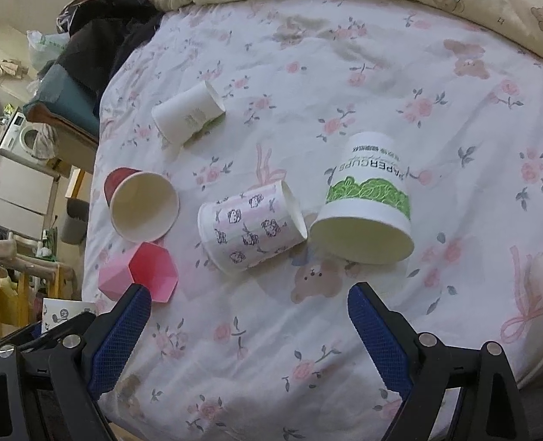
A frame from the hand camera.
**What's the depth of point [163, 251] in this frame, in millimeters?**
Maybe 279 millimeters.

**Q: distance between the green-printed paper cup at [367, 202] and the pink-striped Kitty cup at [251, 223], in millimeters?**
Roughly 86 millimeters in a straight line.

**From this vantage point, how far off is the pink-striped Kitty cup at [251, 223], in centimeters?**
I'd say 19.5 centimeters.

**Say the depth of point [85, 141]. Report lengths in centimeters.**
The camera is 53.9 centimeters from point [85, 141].

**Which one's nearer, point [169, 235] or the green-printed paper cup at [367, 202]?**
The green-printed paper cup at [367, 202] is closer to the camera.

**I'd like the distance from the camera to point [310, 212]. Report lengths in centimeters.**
Roughly 23.7 centimeters.

